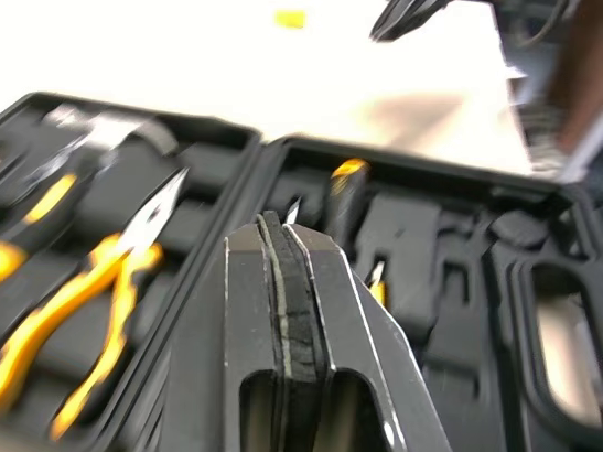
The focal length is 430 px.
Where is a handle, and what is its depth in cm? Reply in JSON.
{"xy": [89, 393], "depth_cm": 18.3}
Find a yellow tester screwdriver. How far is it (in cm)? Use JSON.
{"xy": [121, 257], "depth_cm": 22.8}
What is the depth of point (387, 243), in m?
0.24
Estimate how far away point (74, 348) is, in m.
0.20
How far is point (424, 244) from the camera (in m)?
0.24
